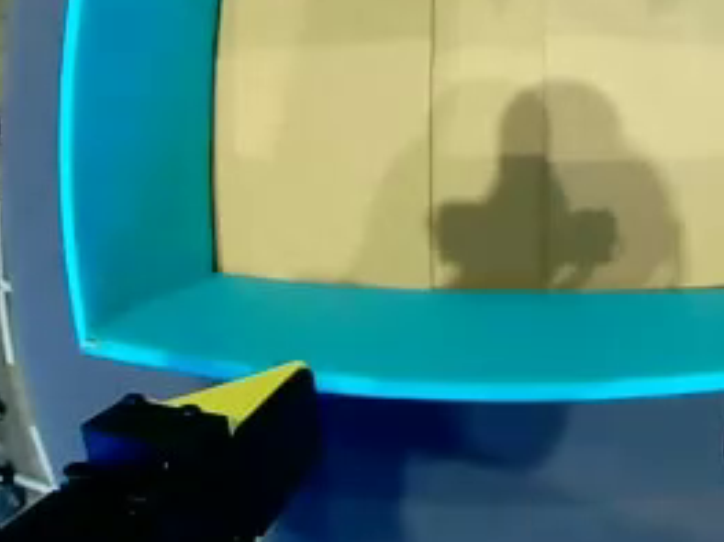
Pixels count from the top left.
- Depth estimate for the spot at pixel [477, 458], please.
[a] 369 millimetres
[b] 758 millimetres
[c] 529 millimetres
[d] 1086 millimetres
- [a] 369 millimetres
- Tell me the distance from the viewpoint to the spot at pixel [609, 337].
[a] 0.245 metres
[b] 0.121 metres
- [a] 0.245 metres
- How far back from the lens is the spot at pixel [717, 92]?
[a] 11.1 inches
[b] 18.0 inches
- [a] 11.1 inches
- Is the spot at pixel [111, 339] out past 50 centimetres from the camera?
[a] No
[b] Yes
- [a] No
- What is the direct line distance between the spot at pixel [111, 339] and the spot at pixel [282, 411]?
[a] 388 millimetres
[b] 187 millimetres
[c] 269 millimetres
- [b] 187 millimetres
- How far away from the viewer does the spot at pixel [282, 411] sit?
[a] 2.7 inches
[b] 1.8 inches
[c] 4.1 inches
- [c] 4.1 inches
